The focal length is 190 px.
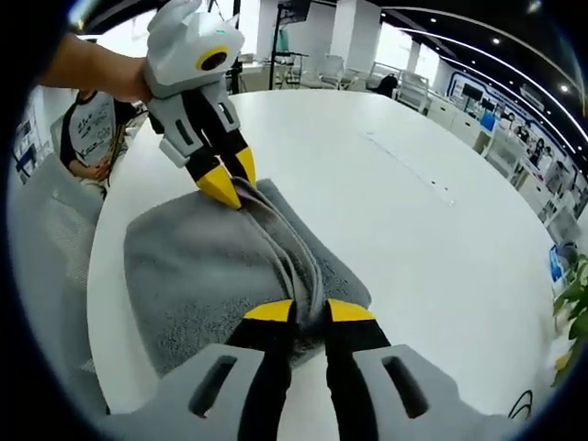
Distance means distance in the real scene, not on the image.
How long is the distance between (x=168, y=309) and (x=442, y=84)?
7805 mm

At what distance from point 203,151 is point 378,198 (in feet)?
0.752

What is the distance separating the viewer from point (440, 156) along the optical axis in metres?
0.421

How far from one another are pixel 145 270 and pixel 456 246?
376 mm

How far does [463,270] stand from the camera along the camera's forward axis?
0.623 feet

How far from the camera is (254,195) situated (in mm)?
195

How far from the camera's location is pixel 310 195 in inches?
10.08

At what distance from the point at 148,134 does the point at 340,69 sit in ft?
10.615

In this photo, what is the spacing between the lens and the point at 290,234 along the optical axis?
16.4 centimetres

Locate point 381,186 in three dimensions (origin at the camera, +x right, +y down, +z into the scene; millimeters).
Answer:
(122, -46, 287)

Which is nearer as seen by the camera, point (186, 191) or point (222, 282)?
point (222, 282)

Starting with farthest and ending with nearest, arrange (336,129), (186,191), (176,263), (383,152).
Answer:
(336,129) → (383,152) → (186,191) → (176,263)

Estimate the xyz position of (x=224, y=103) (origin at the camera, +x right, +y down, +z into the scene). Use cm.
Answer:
(-8.5, -12.0, 17.2)

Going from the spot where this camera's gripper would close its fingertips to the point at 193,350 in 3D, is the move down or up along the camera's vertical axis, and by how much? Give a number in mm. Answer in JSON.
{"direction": "down", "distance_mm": 39}

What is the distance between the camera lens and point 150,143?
0.349 metres

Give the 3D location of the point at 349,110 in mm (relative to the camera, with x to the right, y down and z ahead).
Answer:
(147, -339, 556)

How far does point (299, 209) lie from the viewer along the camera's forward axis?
0.775 ft

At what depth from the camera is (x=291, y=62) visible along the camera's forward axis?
1842mm

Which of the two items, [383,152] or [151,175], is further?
[383,152]

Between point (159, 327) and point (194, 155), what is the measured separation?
148mm

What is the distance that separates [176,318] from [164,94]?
18.4cm

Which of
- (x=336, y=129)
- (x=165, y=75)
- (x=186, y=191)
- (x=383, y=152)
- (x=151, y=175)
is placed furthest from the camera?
(x=336, y=129)

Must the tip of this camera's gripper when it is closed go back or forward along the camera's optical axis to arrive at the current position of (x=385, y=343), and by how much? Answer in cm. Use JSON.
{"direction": "back", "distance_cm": 6.5}

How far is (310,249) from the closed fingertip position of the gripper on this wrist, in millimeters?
52

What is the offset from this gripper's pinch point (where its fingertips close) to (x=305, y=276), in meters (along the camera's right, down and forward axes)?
(-0.010, -0.011, 0.011)

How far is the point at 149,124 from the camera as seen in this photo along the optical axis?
0.450m

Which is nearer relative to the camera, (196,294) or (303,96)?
(196,294)
